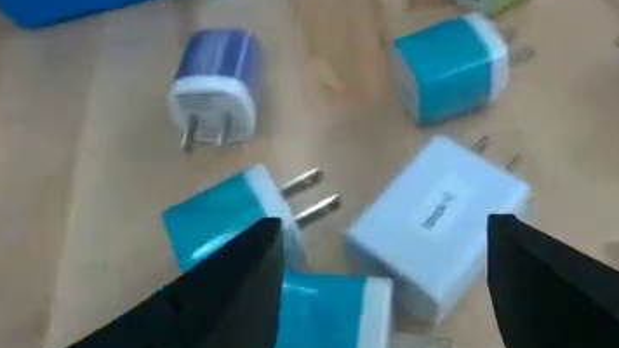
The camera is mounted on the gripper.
The lateral offset of the white charger at (437, 228) from the gripper fingertips is 0.016 meters right.
Before approaching the teal charger at (332, 347), the arm must first move 0.013 meters left and 0.038 meters down.
For alignment with the purple charger at (216, 82), the direction of travel is left.
Aligning the fingers with the purple charger at (216, 82), as seen in the wrist camera, takes a vertical move of 0.009 meters up.
In the gripper's forward direction, the gap from the tips to the white charger at (437, 228) measures 0.048 meters.
